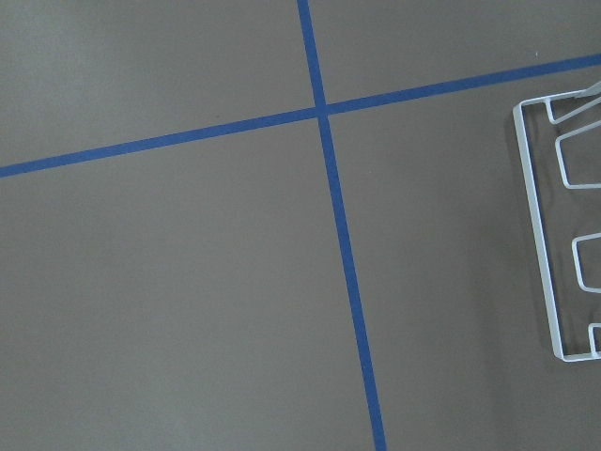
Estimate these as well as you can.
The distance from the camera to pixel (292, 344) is 40.6 centimetres.
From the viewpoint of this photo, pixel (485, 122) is 39.6 centimetres away.
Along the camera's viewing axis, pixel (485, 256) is 39.3 centimetres out.
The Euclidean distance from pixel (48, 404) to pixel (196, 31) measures 38.9 centimetres.
